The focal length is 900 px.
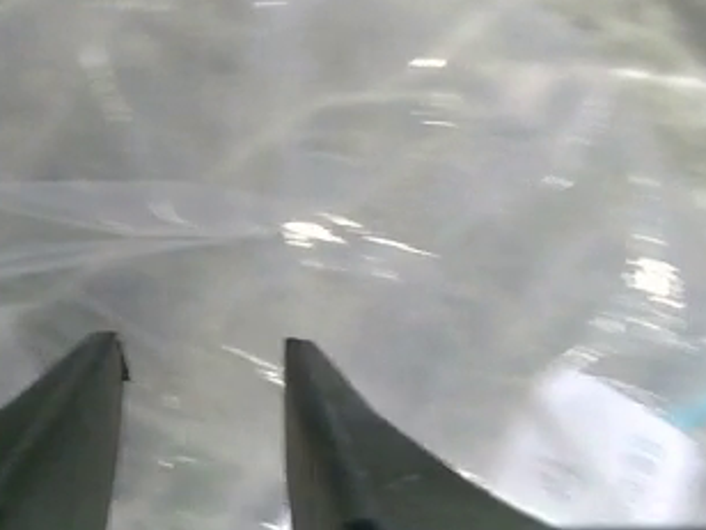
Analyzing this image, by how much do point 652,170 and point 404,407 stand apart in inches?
4.17

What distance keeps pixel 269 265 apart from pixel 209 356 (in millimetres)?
28

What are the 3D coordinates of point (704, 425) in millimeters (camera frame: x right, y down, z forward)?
(130, 60, 355)

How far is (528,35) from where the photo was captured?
0.798 feet

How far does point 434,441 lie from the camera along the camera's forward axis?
0.919 feet

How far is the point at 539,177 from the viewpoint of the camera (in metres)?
0.264

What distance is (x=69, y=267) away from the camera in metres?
0.196

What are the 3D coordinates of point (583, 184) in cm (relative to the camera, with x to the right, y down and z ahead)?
(6.7, -2.4, 27.4)

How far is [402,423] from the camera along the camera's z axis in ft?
0.886

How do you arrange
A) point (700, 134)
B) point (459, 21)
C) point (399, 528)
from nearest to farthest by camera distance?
1. point (399, 528)
2. point (459, 21)
3. point (700, 134)

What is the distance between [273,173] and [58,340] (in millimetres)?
65

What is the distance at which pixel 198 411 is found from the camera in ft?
0.751

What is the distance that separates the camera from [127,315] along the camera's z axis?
20.8cm

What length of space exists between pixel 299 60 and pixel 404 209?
0.174ft

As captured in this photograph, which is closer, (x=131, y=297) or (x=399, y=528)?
(x=399, y=528)

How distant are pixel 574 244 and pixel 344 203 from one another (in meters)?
0.086

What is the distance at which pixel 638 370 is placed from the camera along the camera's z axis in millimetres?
321

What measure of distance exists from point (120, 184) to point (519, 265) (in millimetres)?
127

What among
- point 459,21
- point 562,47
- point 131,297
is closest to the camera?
point 131,297

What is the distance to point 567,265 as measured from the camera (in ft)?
0.929

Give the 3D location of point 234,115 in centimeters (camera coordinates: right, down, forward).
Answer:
(-2.8, -3.4, 20.6)

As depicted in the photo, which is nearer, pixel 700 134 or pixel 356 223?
pixel 356 223

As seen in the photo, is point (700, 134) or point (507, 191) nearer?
point (507, 191)
